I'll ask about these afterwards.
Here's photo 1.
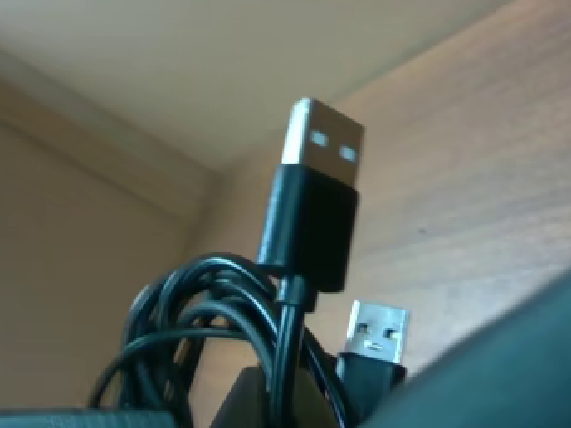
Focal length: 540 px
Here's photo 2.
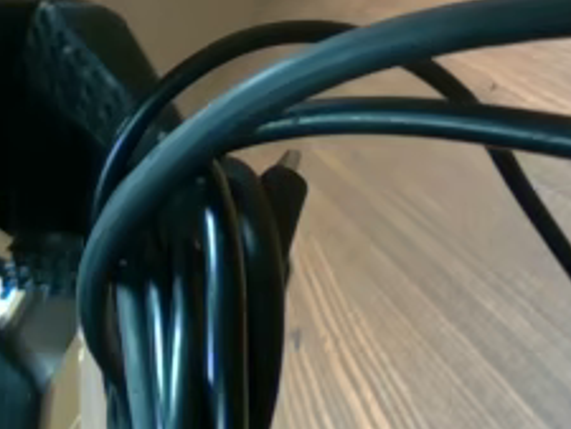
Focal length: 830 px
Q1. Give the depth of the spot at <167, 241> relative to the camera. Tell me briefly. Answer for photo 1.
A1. About 93.0 cm.

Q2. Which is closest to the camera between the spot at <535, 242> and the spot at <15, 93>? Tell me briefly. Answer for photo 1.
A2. The spot at <535, 242> sits closer.

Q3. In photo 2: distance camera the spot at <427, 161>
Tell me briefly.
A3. About 42.1 cm.

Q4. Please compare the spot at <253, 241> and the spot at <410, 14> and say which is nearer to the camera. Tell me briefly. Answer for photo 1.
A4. Pretty sure it's the spot at <410, 14>.

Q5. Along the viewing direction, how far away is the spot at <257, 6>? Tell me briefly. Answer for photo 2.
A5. Close to 82.2 cm.

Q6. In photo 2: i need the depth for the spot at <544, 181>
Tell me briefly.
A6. About 33.8 cm.

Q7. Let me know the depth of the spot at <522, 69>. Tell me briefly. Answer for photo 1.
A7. I'd estimate 44.0 cm.

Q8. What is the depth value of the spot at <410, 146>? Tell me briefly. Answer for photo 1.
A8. The depth is 51.9 cm.

